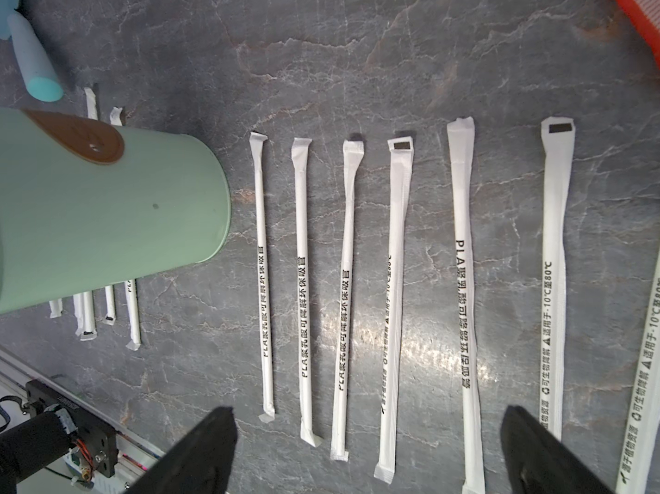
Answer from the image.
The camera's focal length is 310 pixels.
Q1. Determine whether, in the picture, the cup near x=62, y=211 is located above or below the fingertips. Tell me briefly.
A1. The cup near x=62, y=211 appears above the fingertips in the picture.

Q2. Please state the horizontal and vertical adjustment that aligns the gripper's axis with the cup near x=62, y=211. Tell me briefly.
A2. Shift 15.7 centimetres left and 3.3 centimetres up.

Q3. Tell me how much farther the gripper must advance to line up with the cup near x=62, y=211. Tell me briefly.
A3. Roughly 8.8 centimetres ahead of the tips.

